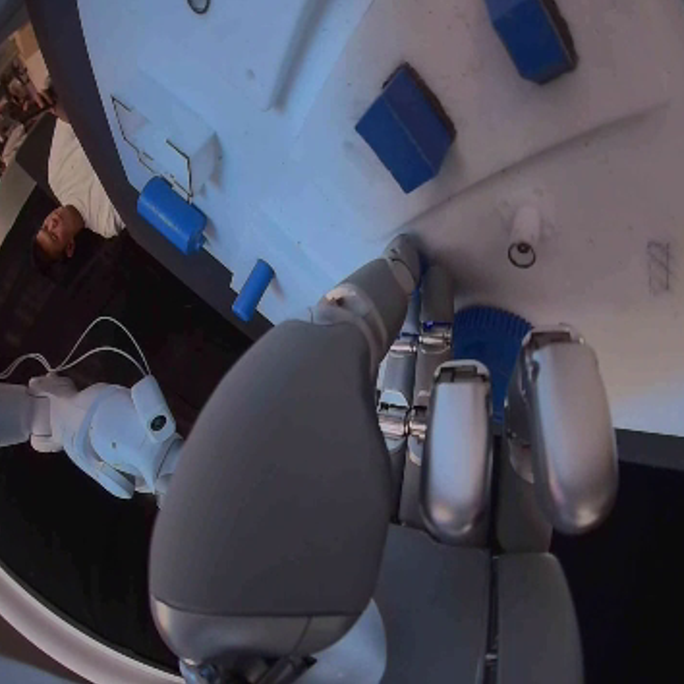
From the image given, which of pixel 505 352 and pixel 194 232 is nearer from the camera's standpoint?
pixel 505 352

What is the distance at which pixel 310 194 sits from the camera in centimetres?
12.8

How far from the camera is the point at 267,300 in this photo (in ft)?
0.822

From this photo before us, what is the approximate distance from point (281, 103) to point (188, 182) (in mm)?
82

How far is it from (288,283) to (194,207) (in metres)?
0.108

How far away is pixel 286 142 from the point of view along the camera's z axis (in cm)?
10.7

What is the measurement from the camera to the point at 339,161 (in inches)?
3.62

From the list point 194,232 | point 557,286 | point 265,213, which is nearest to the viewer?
point 557,286

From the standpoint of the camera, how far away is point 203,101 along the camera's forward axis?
10.5 centimetres

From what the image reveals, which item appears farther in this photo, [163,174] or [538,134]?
[163,174]

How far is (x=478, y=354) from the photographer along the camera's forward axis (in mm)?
127

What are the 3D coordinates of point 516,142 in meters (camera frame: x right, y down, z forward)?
(0.046, -0.044, 0.053)

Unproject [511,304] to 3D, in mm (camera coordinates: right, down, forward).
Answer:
(80, -16, 109)

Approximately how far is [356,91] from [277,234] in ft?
0.361

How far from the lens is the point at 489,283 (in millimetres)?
108

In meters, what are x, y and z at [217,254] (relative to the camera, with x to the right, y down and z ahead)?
(-0.136, -0.079, 0.264)

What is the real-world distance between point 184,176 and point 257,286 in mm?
80

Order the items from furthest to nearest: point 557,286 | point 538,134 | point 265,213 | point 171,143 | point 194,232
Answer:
point 194,232 > point 265,213 > point 171,143 > point 557,286 > point 538,134

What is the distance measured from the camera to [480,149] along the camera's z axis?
62 millimetres

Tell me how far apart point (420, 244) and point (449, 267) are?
0.017 m

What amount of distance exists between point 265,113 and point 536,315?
144 millimetres

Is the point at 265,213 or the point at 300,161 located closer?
the point at 300,161

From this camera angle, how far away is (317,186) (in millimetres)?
107
